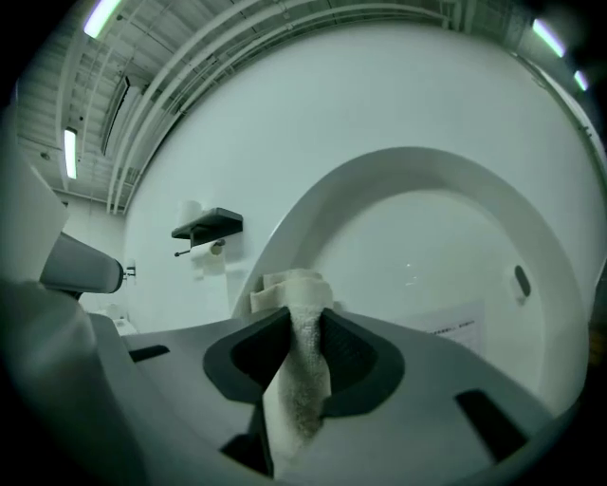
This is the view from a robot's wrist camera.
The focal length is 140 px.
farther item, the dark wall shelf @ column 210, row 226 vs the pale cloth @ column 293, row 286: the dark wall shelf
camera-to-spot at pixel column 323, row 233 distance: 157 millimeters
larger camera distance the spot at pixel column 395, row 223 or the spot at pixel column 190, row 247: the spot at pixel column 190, row 247
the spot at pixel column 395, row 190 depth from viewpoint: 152 millimeters
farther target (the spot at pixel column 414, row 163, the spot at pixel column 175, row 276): the spot at pixel column 175, row 276
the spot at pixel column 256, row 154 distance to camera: 423 millimeters
